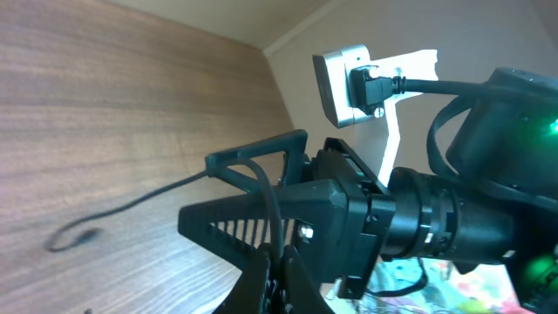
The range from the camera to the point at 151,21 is 626 mm.
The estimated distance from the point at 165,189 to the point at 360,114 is 441 mm.
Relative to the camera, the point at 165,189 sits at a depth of 507 mm.
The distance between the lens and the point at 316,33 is 873 mm.
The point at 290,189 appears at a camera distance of 135 mm.
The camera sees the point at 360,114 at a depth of 152 mm.
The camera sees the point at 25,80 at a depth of 399 mm.
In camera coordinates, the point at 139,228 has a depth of 448 mm.
